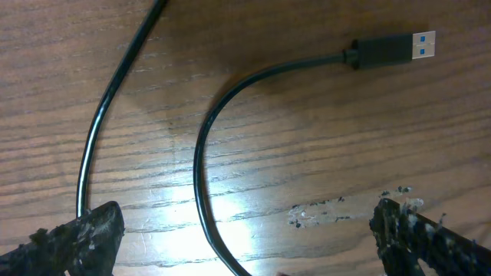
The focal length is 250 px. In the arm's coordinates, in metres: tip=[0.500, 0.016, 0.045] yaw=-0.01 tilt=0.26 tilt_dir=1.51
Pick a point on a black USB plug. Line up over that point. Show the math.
Black USB plug: pixel (391, 50)
Going straight down, the gripper lands at: (242, 182)
Error right in the image ≈ 0.073 m
Error up in the image ≈ 0.073 m
Image right, in the arm's axes = (cos(yaw), sin(yaw)) = (cos(-0.01), sin(-0.01)) = (1.000, -0.010)
Image up, in the arm's axes = (-sin(yaw), cos(yaw)) = (0.010, 1.000)
Move = error right * image right + error up * image up = 0.073 * (1.000, -0.010) + 0.073 * (0.010, 1.000) = (0.074, 0.072) m
Target = tip + move = (0.500, 0.016) + (0.074, 0.072) = (0.574, 0.088) m
Distance to move = sqrt(0.074^2 + 0.072^2) = 0.103 m
Already lined up (within 0.02 m)? 0.103 >= 0.02, so no
